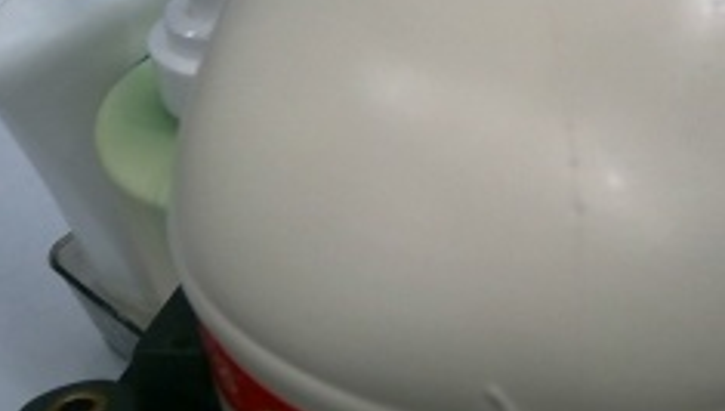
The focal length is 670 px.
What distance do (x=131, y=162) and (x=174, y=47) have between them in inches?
1.35

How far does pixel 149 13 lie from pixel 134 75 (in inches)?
0.82

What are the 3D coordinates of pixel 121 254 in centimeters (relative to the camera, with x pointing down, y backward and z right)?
(2.0, -27.1, -9.5)

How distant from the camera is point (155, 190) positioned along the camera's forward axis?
0.182 metres

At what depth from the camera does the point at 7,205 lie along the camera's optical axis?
42.7 centimetres

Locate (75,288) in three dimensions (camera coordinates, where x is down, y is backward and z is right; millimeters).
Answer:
(37, -298, -125)

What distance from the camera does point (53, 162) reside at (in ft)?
0.771

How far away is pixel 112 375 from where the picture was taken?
1.144 ft

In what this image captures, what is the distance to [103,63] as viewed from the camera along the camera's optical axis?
21.4cm

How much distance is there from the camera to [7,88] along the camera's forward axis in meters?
0.210

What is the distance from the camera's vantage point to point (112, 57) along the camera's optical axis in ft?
0.701

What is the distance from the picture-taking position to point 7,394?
0.344m

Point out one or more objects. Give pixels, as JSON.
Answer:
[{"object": "bottle", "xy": [532, 227]}]
